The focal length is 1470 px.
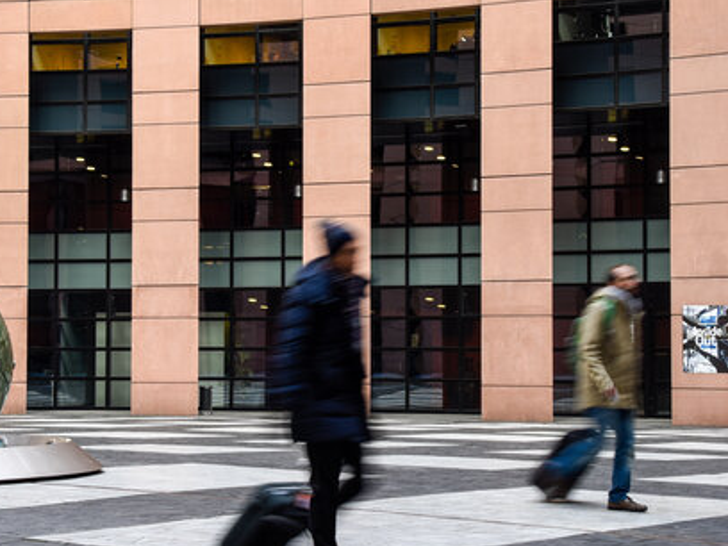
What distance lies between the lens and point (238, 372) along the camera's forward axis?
34798 millimetres

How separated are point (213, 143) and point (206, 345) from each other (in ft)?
15.8

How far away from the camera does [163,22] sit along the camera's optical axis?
3328cm

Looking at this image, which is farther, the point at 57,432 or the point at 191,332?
the point at 191,332

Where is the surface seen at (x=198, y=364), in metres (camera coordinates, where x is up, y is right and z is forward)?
(-2.10, -3.77, 33.85)

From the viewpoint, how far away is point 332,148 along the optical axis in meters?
32.0

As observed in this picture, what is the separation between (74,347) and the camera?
35262 millimetres

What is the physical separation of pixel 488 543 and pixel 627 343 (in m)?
2.63

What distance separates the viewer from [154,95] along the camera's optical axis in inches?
1304

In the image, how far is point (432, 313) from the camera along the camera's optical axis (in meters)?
33.2

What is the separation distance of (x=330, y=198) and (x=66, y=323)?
25.1 feet

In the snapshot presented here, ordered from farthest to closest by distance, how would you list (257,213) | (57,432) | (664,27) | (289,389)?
(257,213) → (664,27) → (57,432) → (289,389)

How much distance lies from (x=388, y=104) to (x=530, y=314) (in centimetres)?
567

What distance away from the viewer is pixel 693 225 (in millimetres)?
28781

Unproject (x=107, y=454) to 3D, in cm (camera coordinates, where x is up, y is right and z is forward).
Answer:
(-227, -321, 1861)

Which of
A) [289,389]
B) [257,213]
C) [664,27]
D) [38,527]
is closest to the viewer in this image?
[289,389]

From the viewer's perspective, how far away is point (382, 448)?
781 inches

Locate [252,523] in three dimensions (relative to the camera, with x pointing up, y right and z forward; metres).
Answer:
(-1.39, -0.62, 8.24)

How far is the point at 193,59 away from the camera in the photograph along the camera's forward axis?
33.0 m

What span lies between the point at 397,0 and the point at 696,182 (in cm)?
774

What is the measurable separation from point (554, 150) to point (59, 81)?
11467 millimetres

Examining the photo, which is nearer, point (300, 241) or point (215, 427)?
point (215, 427)

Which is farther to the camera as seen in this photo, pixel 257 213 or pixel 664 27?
pixel 257 213
